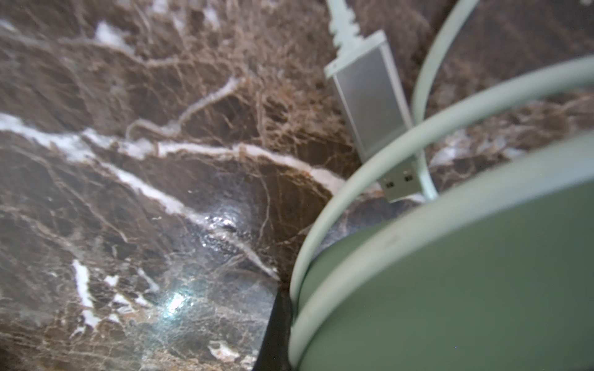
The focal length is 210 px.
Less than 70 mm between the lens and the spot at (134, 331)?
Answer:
No
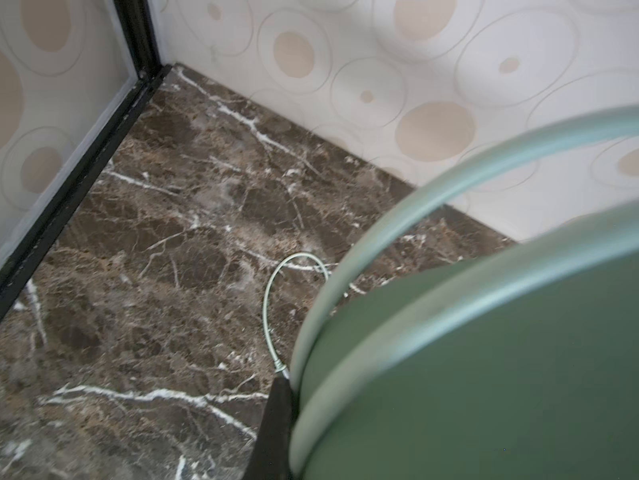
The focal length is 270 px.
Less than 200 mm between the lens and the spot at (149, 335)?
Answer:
No
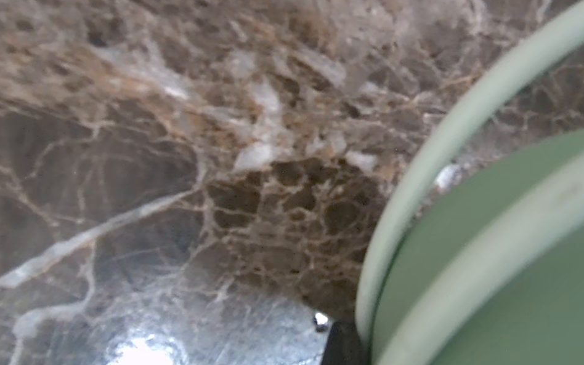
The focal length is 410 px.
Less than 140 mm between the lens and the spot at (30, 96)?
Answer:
Yes
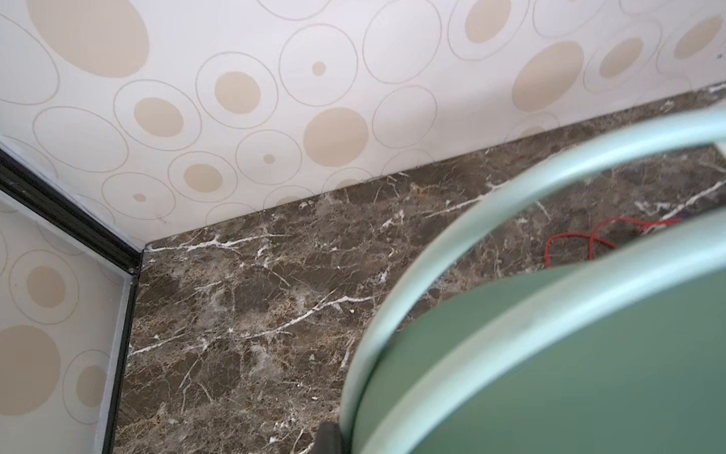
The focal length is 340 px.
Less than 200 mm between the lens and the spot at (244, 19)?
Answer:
No
